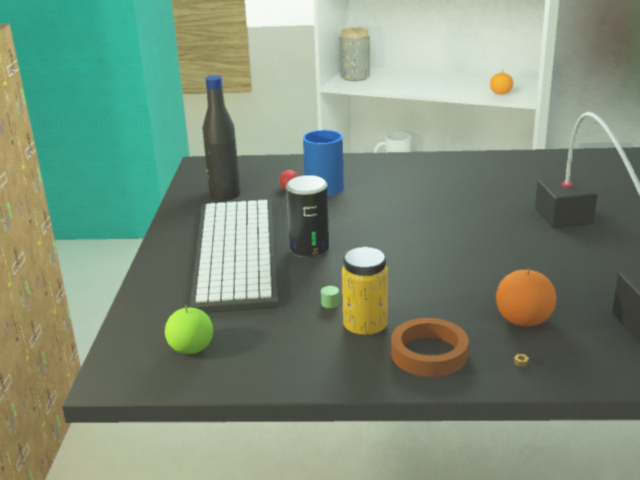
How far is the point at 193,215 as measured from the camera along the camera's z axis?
152.2 centimetres

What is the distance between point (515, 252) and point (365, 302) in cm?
35.0

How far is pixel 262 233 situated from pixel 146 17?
146.7 cm

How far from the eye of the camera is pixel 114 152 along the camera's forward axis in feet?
8.86

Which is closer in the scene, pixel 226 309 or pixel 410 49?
pixel 226 309

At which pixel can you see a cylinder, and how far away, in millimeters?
[330,297], 1216 millimeters

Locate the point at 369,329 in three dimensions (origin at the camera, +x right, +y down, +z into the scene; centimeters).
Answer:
(6.8, 12.4, 114.6)

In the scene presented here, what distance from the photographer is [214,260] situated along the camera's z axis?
1.33 metres

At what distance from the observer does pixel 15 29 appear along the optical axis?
252.3 cm

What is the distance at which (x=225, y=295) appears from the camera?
4.049 feet

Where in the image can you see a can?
[308, 216]

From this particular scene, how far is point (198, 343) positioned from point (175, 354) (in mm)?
48

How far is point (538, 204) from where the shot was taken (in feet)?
4.83

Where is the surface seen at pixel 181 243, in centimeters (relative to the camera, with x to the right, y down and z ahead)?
(-23.8, 0.6, 142.5)

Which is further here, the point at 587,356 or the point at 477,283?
the point at 477,283

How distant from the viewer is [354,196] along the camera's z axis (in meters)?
1.57

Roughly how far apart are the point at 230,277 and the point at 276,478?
0.70m

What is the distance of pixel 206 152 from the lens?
1541mm

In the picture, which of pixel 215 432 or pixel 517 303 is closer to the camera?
pixel 517 303
